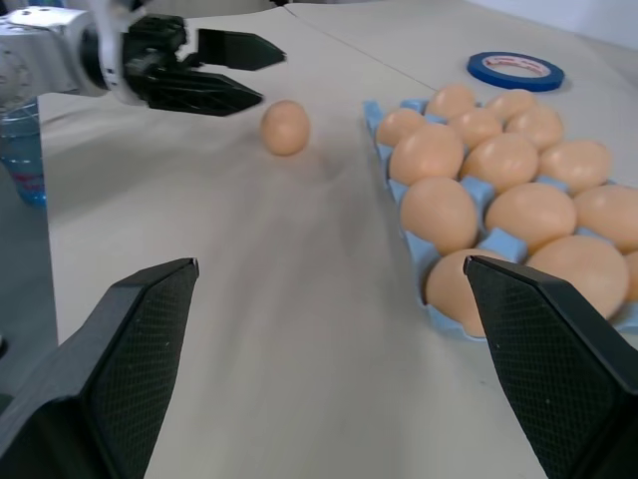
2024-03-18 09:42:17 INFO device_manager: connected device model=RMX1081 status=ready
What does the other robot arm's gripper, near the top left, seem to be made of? Its fingers look like shiny black plastic.
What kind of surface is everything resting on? Things are resting on a plain, pale tabletop.
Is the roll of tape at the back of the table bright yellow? No, it's blue.
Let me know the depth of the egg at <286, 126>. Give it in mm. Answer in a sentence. Its depth is about 305 mm.
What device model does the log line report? RMX1081
